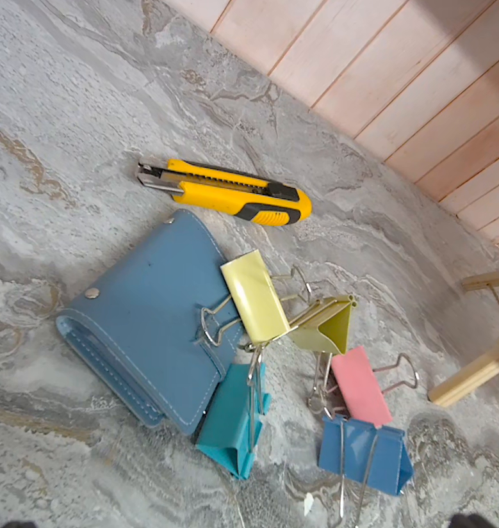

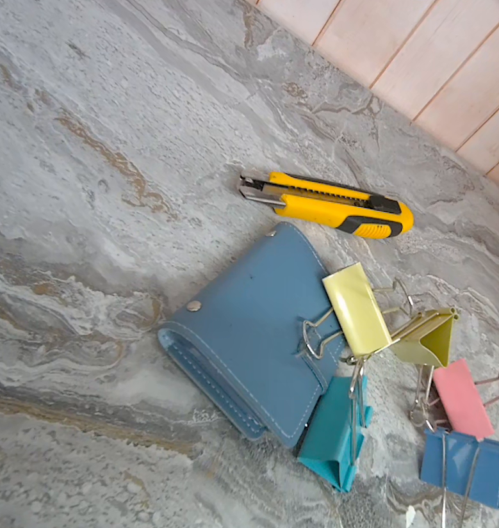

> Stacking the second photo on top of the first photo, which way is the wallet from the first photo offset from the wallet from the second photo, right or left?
Left
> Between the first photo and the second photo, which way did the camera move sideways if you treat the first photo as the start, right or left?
Left
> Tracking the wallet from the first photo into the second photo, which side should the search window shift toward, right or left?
Right
